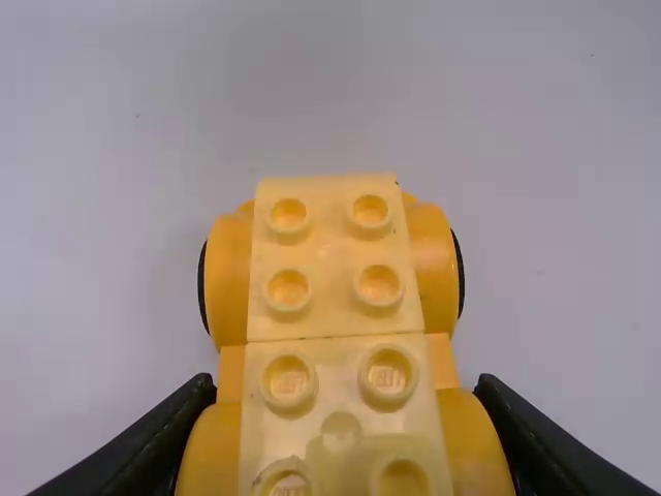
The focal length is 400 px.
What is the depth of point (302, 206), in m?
0.086
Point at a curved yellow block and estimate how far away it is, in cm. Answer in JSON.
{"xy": [476, 457], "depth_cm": 6.8}
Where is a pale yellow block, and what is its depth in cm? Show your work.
Location: (341, 421)
Opposite edges: (242, 414), (438, 414)
Size in pixels = 438 - 242 = 196 px
Actual size ≈ 3.2 cm
Distance from the camera = focal length × actual size / size in pixels = 400 × 3.2 / 196 = 6.5 cm
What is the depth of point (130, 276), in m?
0.121
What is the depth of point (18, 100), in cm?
16.1
